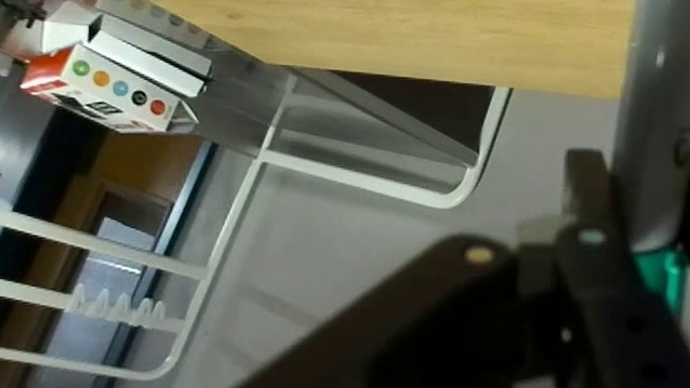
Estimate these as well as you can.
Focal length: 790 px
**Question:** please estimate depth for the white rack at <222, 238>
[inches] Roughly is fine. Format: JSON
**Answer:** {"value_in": 60}

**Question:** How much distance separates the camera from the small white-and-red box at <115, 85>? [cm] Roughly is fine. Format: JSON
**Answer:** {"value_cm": 119}

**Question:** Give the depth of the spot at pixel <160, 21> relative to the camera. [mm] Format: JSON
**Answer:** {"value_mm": 1188}

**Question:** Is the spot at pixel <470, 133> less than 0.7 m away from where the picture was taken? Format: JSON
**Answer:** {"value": false}

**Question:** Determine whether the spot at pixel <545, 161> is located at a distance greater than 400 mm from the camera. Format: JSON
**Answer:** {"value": true}

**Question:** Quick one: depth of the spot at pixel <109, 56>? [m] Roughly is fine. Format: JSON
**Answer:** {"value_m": 1.17}

